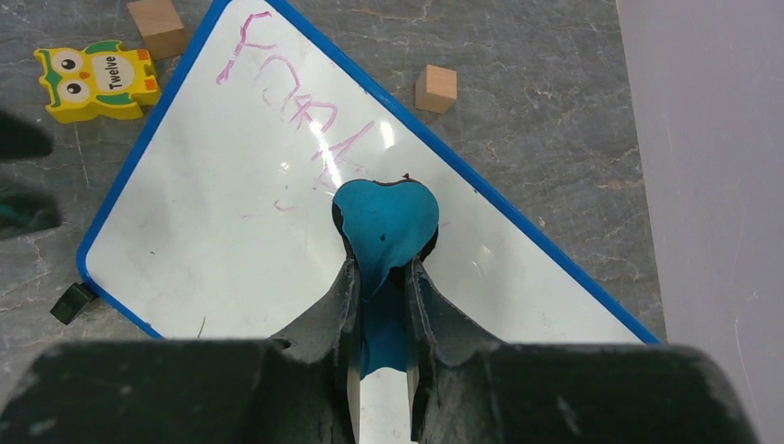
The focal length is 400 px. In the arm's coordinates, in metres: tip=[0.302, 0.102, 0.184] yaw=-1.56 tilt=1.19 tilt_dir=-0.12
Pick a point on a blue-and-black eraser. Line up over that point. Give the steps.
Blue-and-black eraser: at (385, 222)
Where the gripper would land: (385, 268)
Error right in the image ~ -0.006 m
Error up in the image ~ 0.012 m
Image right, in the arm's axes = (cos(yaw), sin(yaw)) = (cos(-1.56), sin(-1.56)) = (0.011, -1.000)
Image up, in the arm's axes = (-sin(yaw), cos(yaw)) = (1.000, 0.011)
Move = error right * image right + error up * image up = -0.006 * (0.011, -1.000) + 0.012 * (1.000, 0.011) = (0.012, 0.006) m
New position = tip + move = (0.302, 0.102) + (0.012, 0.006) = (0.314, 0.108) m
Length of the move = sqrt(0.012**2 + 0.006**2) = 0.013 m
Lined up to begin with (within 0.02 m)? 0.013 < 0.02, so yes
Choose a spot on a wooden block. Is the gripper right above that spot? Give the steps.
Wooden block: at (157, 26)
Where the gripper would land: (385, 268)
Error right in the image ~ -0.133 m
Error up in the image ~ 0.195 m
Image right, in the arm's axes = (cos(yaw), sin(yaw)) = (cos(-1.56), sin(-1.56)) = (0.011, -1.000)
Image up, in the arm's axes = (-sin(yaw), cos(yaw)) = (1.000, 0.011)
Move = error right * image right + error up * image up = -0.133 * (0.011, -1.000) + 0.195 * (1.000, 0.011) = (0.194, 0.135) m
New position = tip + move = (0.302, 0.102) + (0.194, 0.135) = (0.496, 0.237) m
Length of the move = sqrt(0.194**2 + 0.135**2) = 0.236 m
Lined up (within 0.02 m)? 0.236 >= 0.02, so no
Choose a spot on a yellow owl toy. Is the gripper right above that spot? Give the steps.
Yellow owl toy: at (96, 79)
Where the gripper would land: (385, 268)
Error right in the image ~ -0.168 m
Error up in the image ~ 0.151 m
Image right, in the arm's axes = (cos(yaw), sin(yaw)) = (cos(-1.56), sin(-1.56)) = (0.011, -1.000)
Image up, in the arm's axes = (-sin(yaw), cos(yaw)) = (1.000, 0.011)
Move = error right * image right + error up * image up = -0.168 * (0.011, -1.000) + 0.151 * (1.000, 0.011) = (0.149, 0.170) m
New position = tip + move = (0.302, 0.102) + (0.149, 0.170) = (0.451, 0.272) m
Length of the move = sqrt(0.149**2 + 0.170**2) = 0.226 m
Lined up (within 0.02 m)? 0.226 >= 0.02, so no
